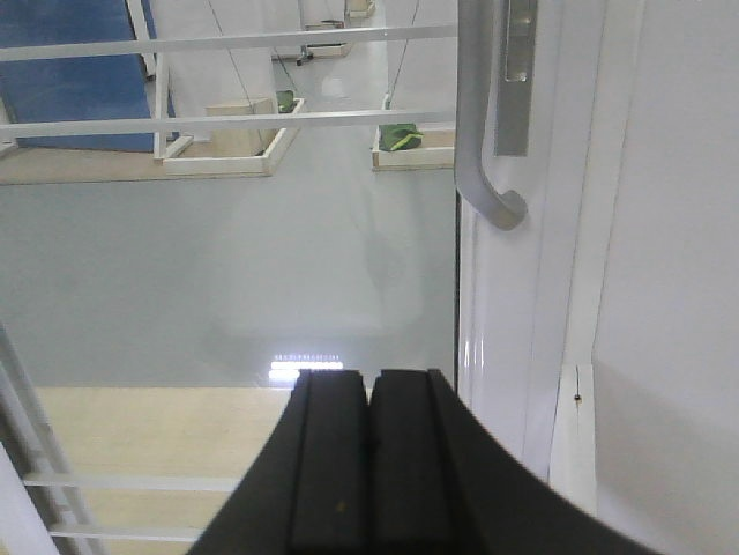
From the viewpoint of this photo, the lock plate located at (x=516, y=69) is 45.5 centimetres away.
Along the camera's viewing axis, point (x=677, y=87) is 45.6 centimetres out.
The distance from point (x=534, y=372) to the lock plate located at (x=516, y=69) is 31.2 centimetres.
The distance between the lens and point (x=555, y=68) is 45.3 centimetres.
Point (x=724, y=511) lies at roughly 68.7 centimetres from the camera.
